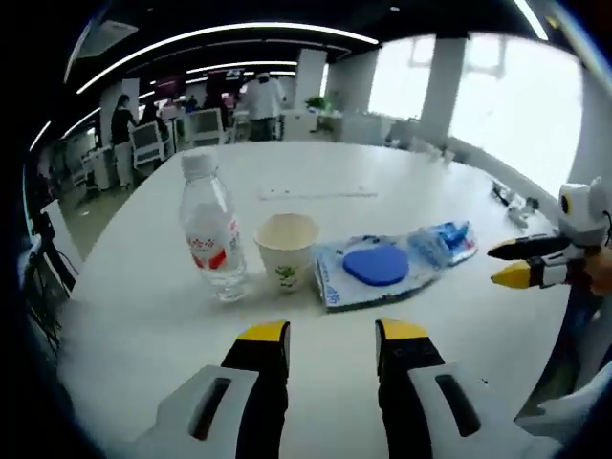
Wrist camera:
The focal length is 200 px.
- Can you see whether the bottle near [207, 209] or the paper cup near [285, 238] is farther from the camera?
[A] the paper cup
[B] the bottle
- A
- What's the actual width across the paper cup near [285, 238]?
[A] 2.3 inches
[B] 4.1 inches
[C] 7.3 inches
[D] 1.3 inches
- A
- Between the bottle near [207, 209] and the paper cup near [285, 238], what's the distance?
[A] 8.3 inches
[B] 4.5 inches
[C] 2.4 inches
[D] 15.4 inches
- B
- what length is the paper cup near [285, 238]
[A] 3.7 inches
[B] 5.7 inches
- A
